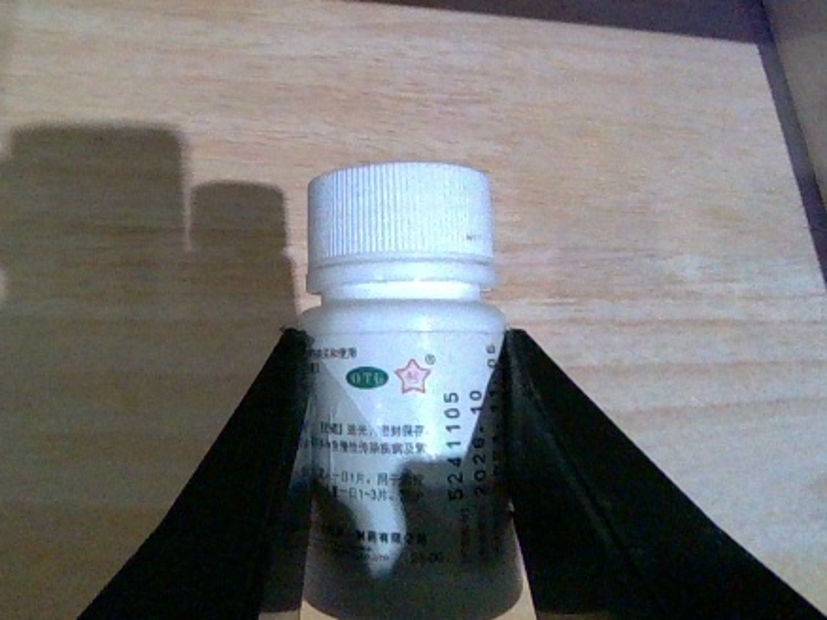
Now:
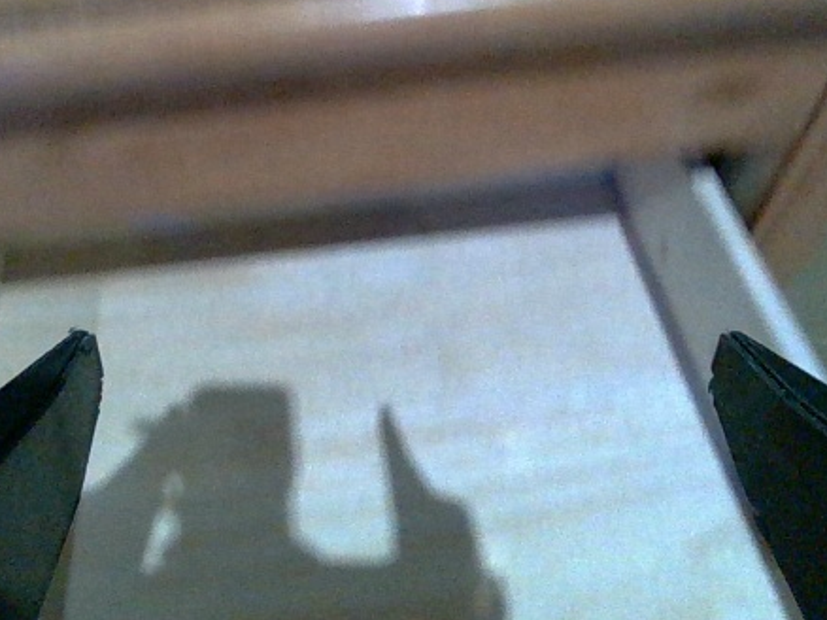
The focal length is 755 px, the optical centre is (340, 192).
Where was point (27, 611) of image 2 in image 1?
on the gripper
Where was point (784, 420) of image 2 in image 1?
on the gripper
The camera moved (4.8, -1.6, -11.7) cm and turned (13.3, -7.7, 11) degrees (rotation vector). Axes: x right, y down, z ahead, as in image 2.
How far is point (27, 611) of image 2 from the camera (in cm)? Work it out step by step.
Same point in image 1: it moves with the camera, so can't triangulate
Estimated depth ≈ 8.4 cm
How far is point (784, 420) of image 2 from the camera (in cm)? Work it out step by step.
Same point in image 1: it moves with the camera, so can't triangulate
Estimated depth ≈ 8.6 cm
